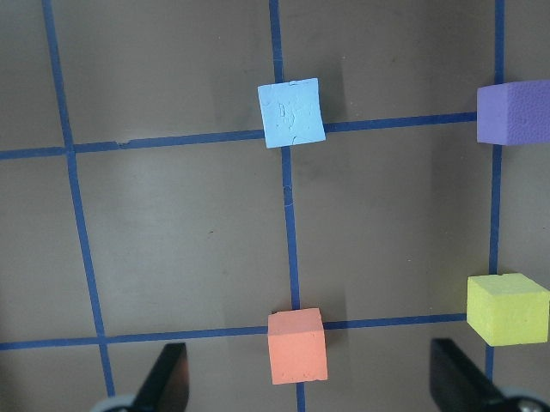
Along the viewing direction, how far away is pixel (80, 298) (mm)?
roughly 489 millimetres

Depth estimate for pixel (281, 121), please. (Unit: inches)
roughly 15.3 inches

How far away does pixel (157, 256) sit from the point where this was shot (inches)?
roughly 18.8 inches

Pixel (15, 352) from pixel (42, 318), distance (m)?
roughly 0.063 metres

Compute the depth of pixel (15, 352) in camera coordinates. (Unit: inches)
roughly 19.8 inches

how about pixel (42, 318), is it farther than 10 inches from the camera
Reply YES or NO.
YES

